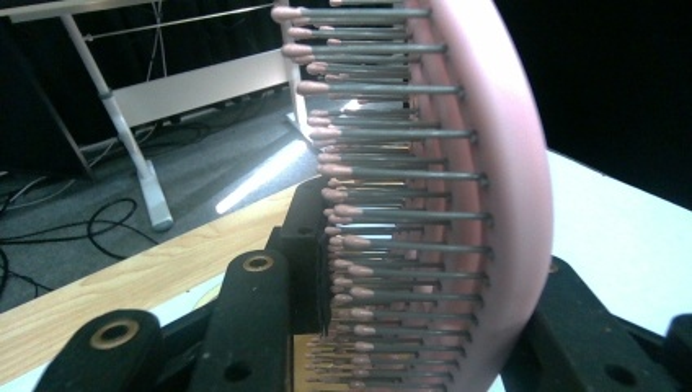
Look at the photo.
Compare the depth of point (116, 57) and point (199, 149); which is closer to the camera? Use a full sentence.
=> Between point (199, 149) and point (116, 57), the nearer to the camera turns out to be point (116, 57).
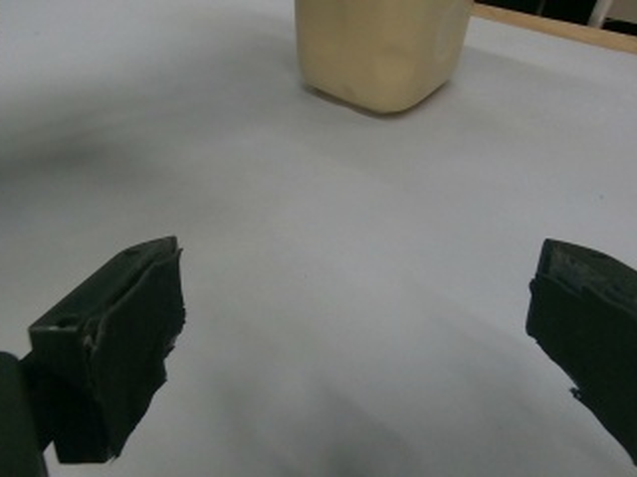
Compare the depth of point (506, 416) and point (142, 328); which is closer to the camera? Use a full sentence.
=> Between point (142, 328) and point (506, 416), the nearer to the camera turns out to be point (142, 328).
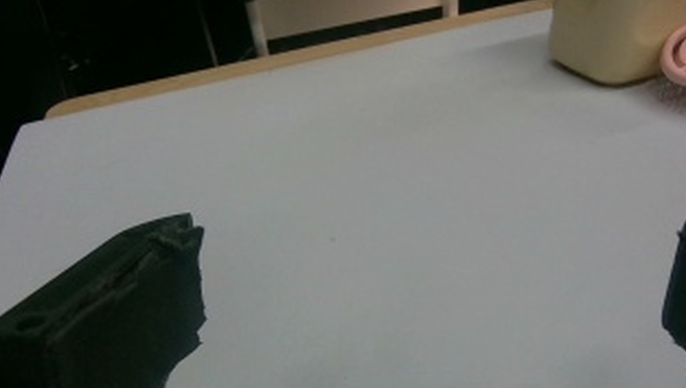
Compare the depth of point (209, 25) and point (437, 248); which is closer to the camera? Use a full sentence.
=> Between point (437, 248) and point (209, 25), the nearer to the camera turns out to be point (437, 248).
